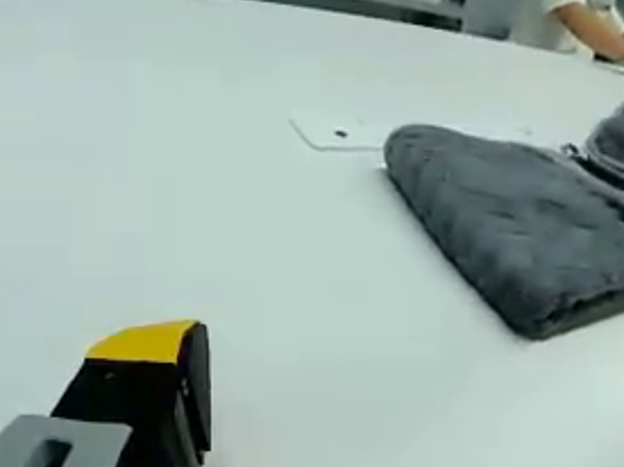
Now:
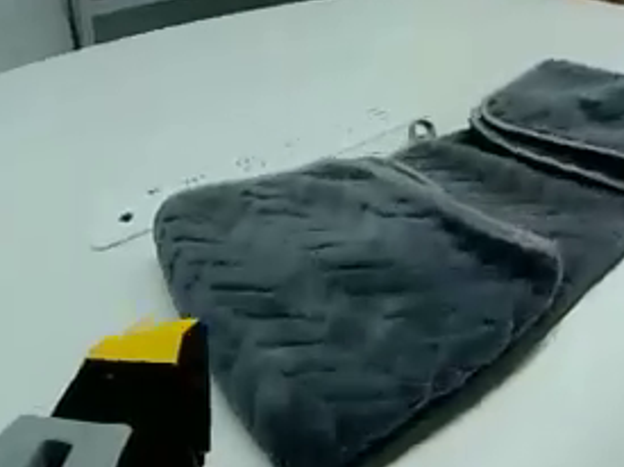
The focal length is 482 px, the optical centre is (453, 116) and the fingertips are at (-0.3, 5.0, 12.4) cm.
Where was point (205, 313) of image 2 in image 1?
[446, 206]
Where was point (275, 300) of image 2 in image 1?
[505, 205]
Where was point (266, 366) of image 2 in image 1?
[506, 244]
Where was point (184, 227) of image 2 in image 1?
[427, 145]
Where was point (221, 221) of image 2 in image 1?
[450, 150]
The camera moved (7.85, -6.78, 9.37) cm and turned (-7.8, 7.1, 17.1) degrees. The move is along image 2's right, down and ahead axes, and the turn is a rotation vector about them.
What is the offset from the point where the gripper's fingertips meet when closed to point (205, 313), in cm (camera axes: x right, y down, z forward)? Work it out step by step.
In image 1: (446, 206)
Lens distortion: too large to triangulate
Estimated depth ~ 17.0 cm
Right of the camera ~ -10.4 cm
Down from the camera ~ 8.3 cm
From the fingertips = (right, down, depth) - fingertips = (-10.4, 8.3, 17.0) - (-0.3, 5.0, 12.4) = (-10.1, 3.3, 4.6) cm
Between the fingers? no
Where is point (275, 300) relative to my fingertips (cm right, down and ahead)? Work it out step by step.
In image 1: (505, 205)
Lens distortion: too large to triangulate
Estimated depth ~ 18.3 cm
Right of the camera ~ -7.5 cm
Down from the camera ~ 7.8 cm
From the fingertips = (right, down, depth) - fingertips = (-7.5, 7.8, 18.3) - (-0.3, 5.0, 12.4) = (-7.2, 2.8, 5.9) cm
Between the fingers? no
